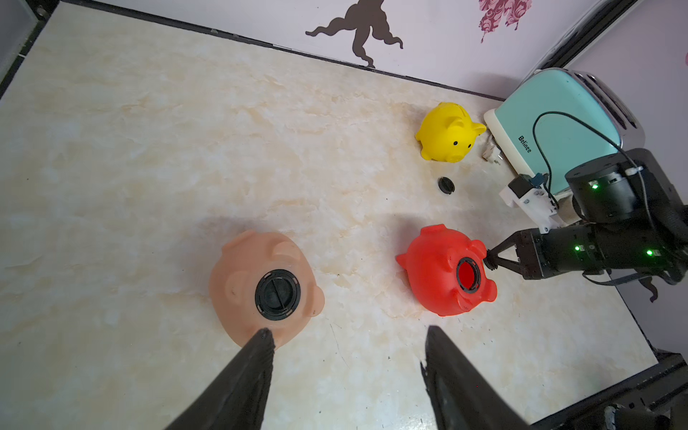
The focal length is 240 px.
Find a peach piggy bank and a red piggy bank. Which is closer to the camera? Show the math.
Peach piggy bank: at (266, 291), depth: about 23.2 cm
Red piggy bank: at (443, 257), depth: about 31.1 cm
Compare the depths: 23.2 < 31.1
Answer: peach piggy bank
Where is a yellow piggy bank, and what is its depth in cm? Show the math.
Pixel: (448, 133)
Edges: (424, 118), (467, 152)
Span in the image = sqrt((467 - 424)^2 + (152 - 118)^2) = 55 px
Real span: about 10.9 cm
Distance from the camera = focal length * real span / span in the image = 240 * 10.9 / 55 = 47.6 cm
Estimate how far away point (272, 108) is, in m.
0.455
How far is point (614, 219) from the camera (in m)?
0.273
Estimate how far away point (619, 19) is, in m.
0.608
